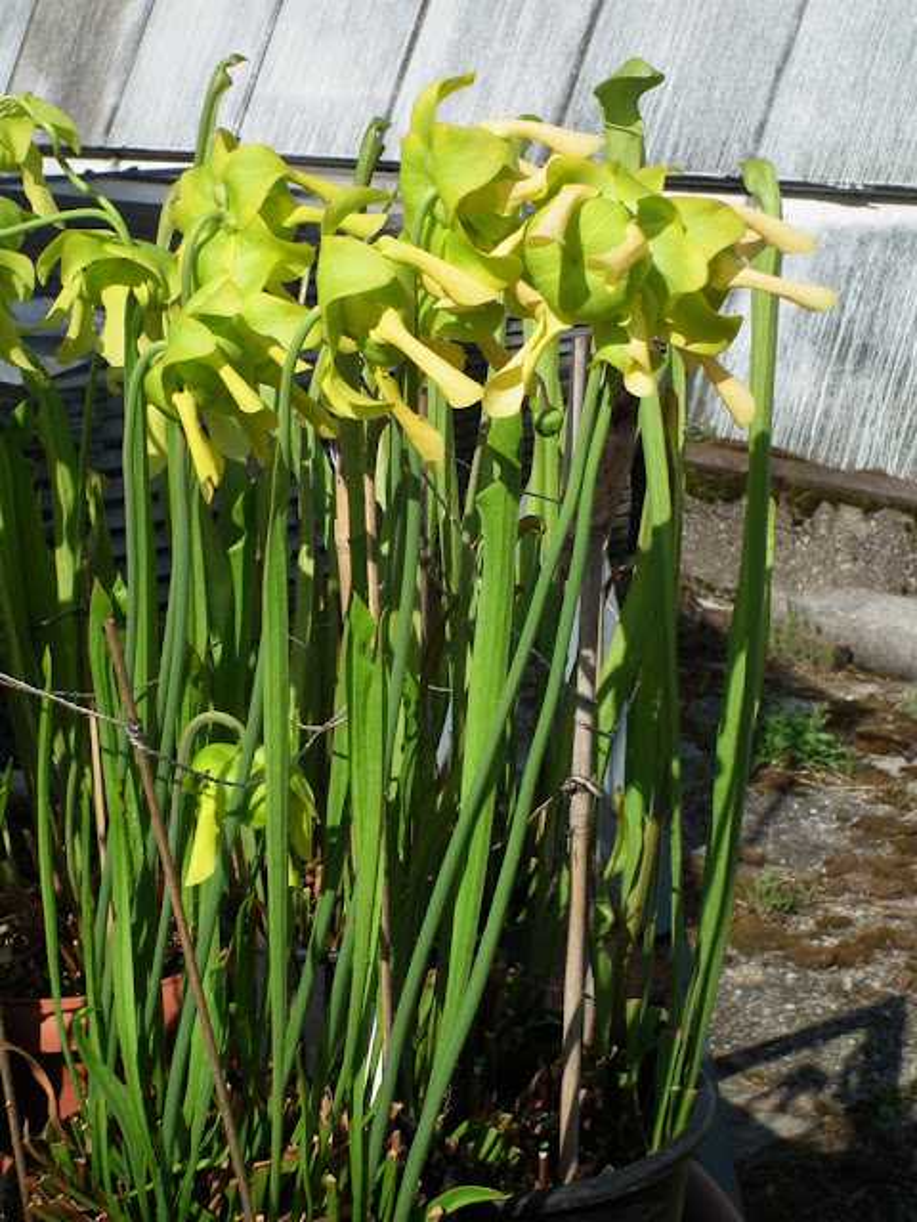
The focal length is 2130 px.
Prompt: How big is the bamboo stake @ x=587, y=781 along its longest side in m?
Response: It measures roughly 0.50 m.

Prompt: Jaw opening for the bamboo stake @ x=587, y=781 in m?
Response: 0.01 m or so.

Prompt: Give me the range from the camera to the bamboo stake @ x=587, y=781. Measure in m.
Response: About 1.30 m from the camera.

